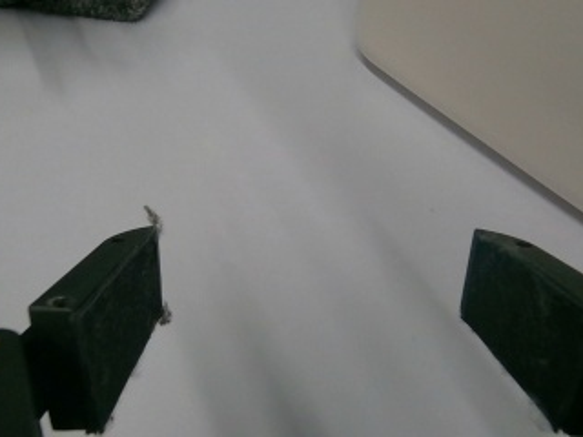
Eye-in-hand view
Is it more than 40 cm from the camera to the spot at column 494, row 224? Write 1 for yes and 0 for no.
0
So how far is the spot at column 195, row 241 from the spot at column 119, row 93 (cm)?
13.2 cm
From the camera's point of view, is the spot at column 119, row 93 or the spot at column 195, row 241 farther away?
The spot at column 119, row 93
